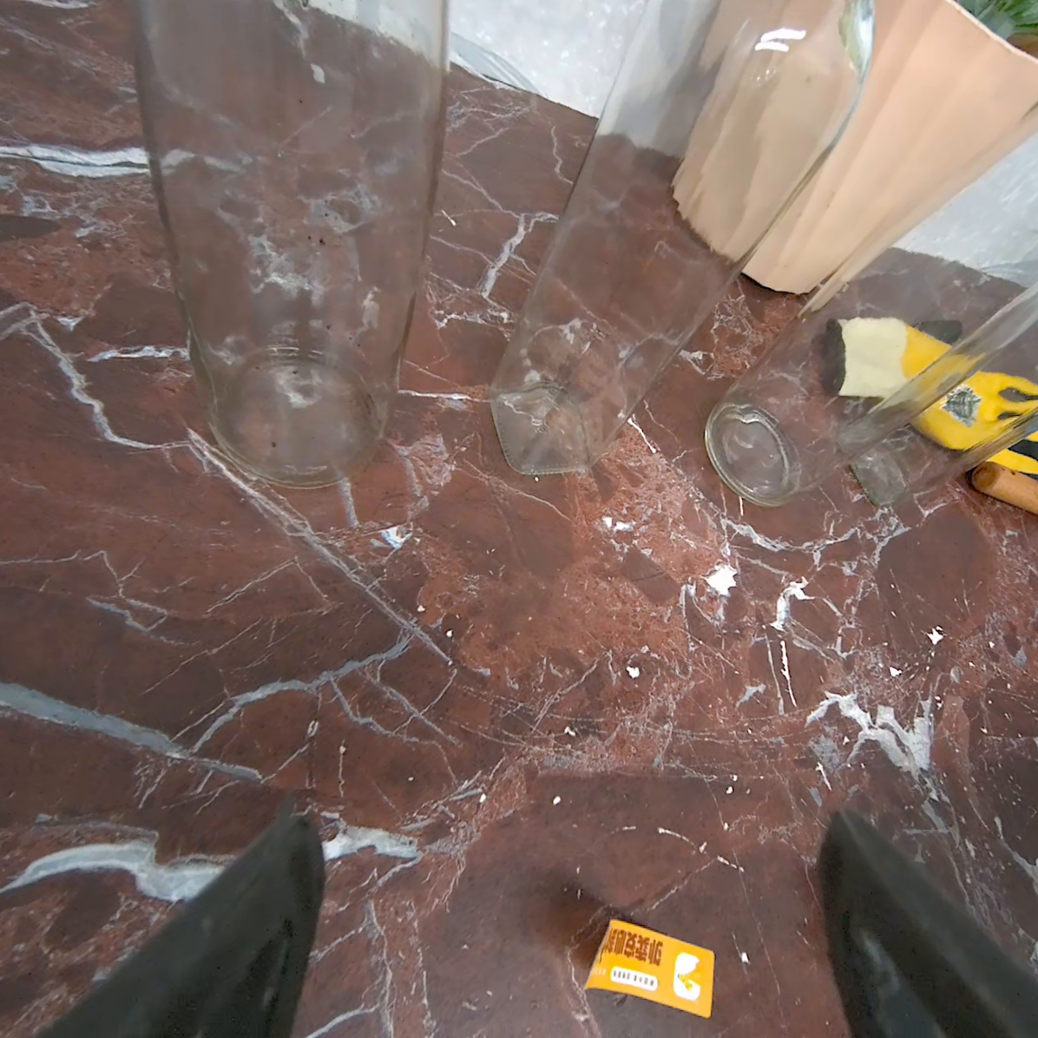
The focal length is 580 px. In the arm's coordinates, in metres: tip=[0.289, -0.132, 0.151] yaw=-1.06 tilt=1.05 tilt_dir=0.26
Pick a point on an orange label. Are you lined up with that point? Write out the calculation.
Orange label: at (650, 967)
Where the gripper would land if it went straight down: (409, 864)
Error right in the picture: about 0.095 m
Error up in the picture: about -0.031 m
Picture right, in the arm's axes = (cos(yaw), sin(yaw)) = (cos(-1.06), sin(-1.06)) = (0.489, -0.872)
Picture up, in the arm's axes = (-sin(yaw), cos(yaw)) = (0.872, 0.489)
Move = error right * picture right + error up * picture up = 0.095 * (0.489, -0.872) + (-0.031) * (0.872, 0.489) = (0.019, -0.098) m
Target = tip + move = (0.289, -0.132) + (0.019, -0.098) = (0.308, -0.230) m
Distance to move = sqrt(0.019^2 + (-0.098)^2) = 0.100 m
Lined up (within 0.02 m)? 0.100 >= 0.02, so no
